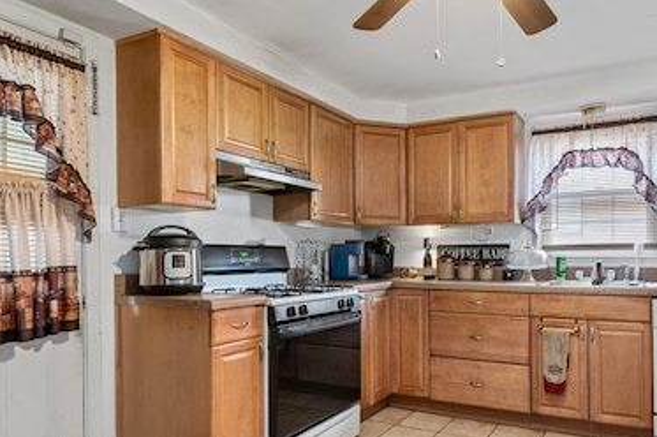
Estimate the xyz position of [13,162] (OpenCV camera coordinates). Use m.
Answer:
(-1.30, -0.22, 2.30)

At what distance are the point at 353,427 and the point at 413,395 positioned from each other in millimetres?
677

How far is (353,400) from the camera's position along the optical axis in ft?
9.68

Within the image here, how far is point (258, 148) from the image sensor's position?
3023 mm

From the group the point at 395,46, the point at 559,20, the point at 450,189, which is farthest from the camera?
the point at 450,189

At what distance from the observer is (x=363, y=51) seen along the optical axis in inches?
121

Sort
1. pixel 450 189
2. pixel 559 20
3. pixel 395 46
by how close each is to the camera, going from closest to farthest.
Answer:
pixel 559 20 < pixel 395 46 < pixel 450 189

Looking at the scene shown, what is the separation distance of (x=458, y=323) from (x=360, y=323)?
2.43 ft

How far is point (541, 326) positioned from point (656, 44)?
1.87m

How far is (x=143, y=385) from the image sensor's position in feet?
8.05

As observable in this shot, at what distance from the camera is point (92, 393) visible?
8.10 ft

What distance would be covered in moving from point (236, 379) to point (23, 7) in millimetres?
1883

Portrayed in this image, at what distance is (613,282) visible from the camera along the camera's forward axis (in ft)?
10.1

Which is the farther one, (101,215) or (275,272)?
(275,272)

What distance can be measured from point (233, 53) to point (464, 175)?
1.86 metres

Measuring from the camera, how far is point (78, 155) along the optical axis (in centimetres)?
248

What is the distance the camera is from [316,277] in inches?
147

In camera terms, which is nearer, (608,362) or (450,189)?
(608,362)

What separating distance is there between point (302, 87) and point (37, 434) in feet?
7.81

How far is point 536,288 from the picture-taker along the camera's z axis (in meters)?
2.90

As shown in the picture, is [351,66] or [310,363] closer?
[310,363]

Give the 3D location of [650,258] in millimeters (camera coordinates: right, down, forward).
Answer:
(2351, 281, 3117)

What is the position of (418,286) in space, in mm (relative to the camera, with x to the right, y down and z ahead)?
(674, 502, 3404)
